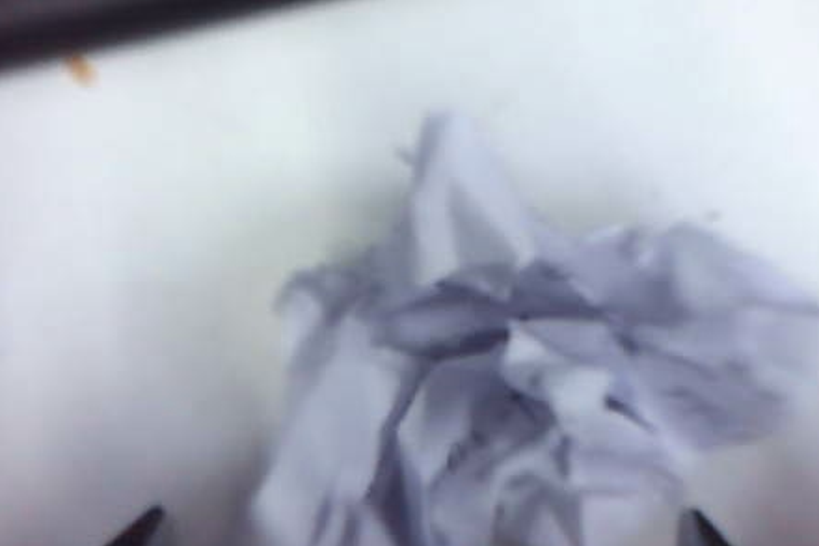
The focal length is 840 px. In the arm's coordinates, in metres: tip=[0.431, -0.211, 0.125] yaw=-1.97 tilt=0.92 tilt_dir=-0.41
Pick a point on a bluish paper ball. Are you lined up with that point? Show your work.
Bluish paper ball: pixel (527, 412)
Where the gripper would land, going straight down: (430, 522)
Error right in the image: about 0.013 m
Error up in the image: about 0.014 m
Image right, in the arm's axes = (cos(yaw), sin(yaw)) = (cos(-1.97), sin(-1.97)) = (-0.389, -0.921)
Image up, in the arm's axes = (-sin(yaw), cos(yaw)) = (0.921, -0.389)
Move = error right * image right + error up * image up = 0.013 * (-0.389, -0.921) + 0.014 * (0.921, -0.389) = (0.008, -0.017) m
Target = tip + move = (0.431, -0.211) + (0.008, -0.017) = (0.439, -0.228) m
Length of the move = sqrt(0.008^2 + (-0.017)^2) = 0.019 m
Lined up (within 0.02 m)? 0.019 < 0.02, so yes
